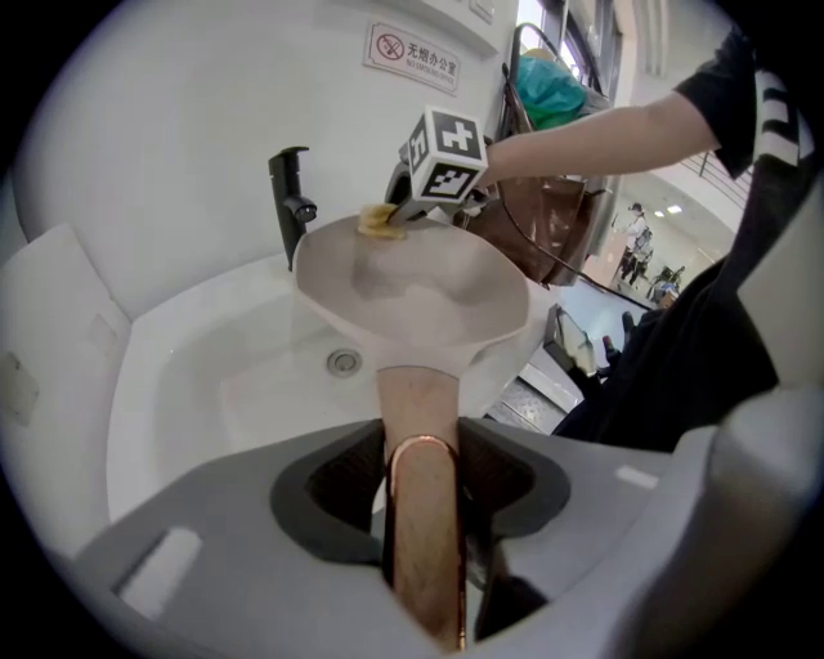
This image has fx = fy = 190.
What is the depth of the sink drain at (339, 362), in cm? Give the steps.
Actual size ≈ 6.1 cm
Opposite edges: (326, 362), (361, 362)
Size in pixels = 361 - 326 = 35 px
Distance from the camera = focal length · actual size / size in pixels = 190 · 6.1 / 35 = 33.1 cm
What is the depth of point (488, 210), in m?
0.464
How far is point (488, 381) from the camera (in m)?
0.188
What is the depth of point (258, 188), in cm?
24.0
